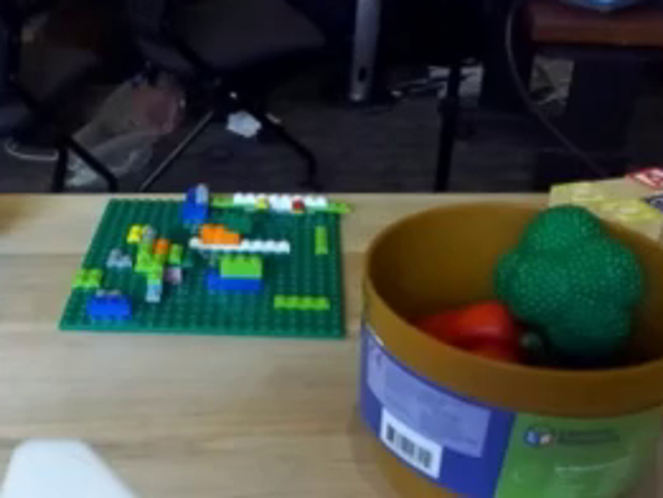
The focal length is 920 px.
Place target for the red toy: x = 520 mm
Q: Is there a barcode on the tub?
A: Yes, there is a barcode on the tub's label.
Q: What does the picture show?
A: A wooden table holds a green baseplate with colourful toy bricks and a brown tub containing a bumpy green toy and a shiny red one, with office chairs behind.
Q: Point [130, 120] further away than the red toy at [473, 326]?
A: Yes.
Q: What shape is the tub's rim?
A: The tub's rim is round.
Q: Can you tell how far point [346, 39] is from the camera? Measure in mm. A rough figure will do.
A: 3081
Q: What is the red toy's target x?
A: The red toy's target x is 520 mm.
